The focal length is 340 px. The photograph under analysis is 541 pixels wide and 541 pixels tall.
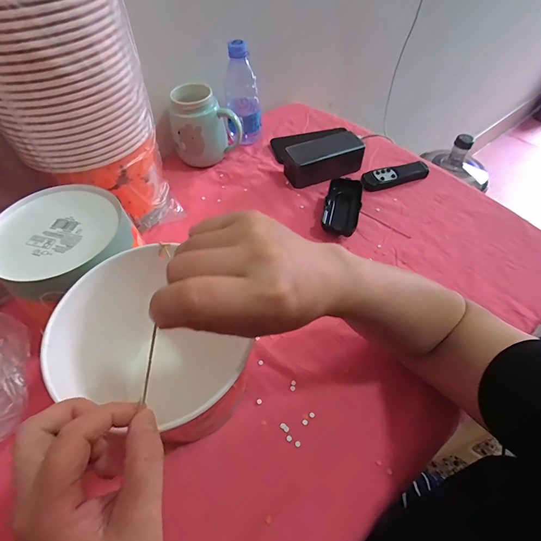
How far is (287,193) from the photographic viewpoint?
56.0 centimetres

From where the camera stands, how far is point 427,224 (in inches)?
20.68

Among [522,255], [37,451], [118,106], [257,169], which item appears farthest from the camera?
[257,169]

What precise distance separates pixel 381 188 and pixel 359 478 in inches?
16.89

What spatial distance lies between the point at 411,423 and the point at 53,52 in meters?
0.490

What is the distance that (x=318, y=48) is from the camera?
2.803 feet

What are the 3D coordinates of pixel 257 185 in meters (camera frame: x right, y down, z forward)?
(-0.022, -0.143, 0.571)

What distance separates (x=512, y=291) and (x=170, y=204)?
506mm

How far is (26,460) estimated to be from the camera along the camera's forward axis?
18.0 centimetres

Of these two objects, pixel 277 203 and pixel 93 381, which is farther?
pixel 277 203

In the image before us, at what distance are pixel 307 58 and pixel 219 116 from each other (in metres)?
0.477

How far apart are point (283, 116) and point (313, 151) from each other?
0.203 metres

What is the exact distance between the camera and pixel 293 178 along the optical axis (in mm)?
572

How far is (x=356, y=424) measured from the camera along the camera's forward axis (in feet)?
1.140

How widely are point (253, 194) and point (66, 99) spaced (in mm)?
289

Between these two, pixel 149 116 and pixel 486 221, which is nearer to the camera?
pixel 149 116

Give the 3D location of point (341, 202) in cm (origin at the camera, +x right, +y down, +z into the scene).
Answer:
(11.2, -10.8, 53.3)

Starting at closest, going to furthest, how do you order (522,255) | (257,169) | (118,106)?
(118,106), (522,255), (257,169)

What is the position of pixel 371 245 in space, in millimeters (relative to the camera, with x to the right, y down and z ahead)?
(148, -36, 496)

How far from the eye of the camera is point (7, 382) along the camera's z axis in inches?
12.37

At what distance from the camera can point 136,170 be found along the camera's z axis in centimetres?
44.2

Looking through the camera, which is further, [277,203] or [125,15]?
[277,203]

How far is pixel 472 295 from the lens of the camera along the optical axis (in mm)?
452
